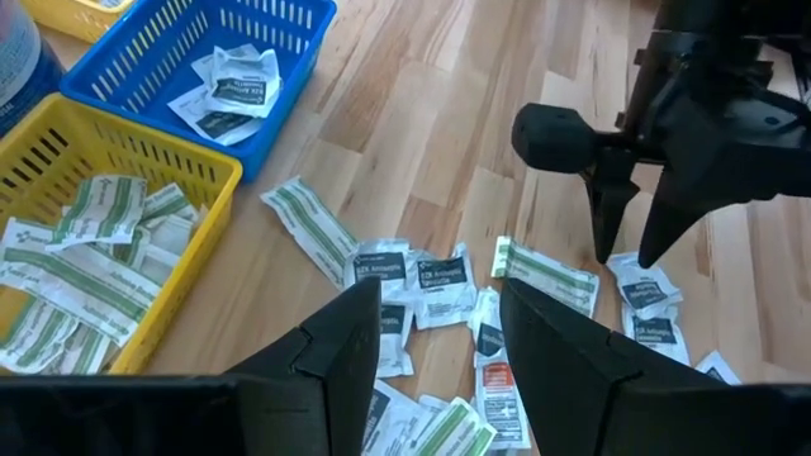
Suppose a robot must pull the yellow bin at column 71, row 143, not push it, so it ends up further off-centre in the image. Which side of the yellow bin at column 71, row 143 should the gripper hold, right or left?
left
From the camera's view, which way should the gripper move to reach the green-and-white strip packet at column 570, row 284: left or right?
right
